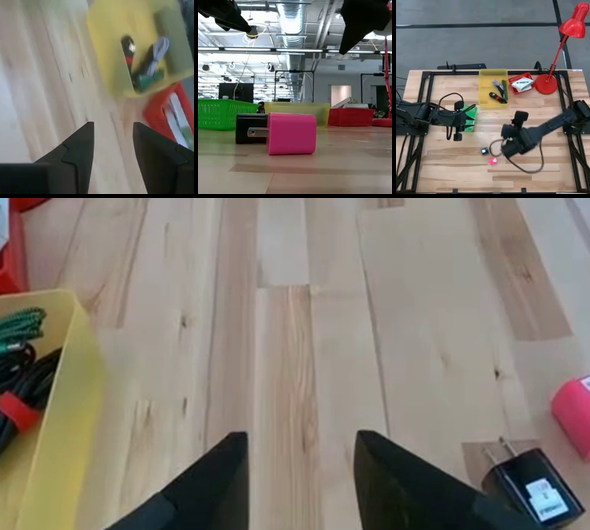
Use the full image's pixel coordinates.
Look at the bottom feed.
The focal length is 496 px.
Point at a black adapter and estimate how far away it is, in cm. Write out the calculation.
Pixel: (533, 489)
Edge pixels: (488, 457), (584, 511)
Size in pixels = sqrt((584 - 488)**2 + (511 - 457)**2) = 110 px
True size ~ 6.0 cm
Distance from the camera = focal length * true size / size in pixels = 496 * 6.0 / 110 = 27.1 cm
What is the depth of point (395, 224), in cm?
42.5
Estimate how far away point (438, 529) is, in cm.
6.6
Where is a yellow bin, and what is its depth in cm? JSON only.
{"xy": [60, 379], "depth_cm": 30.8}
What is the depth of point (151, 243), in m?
0.46
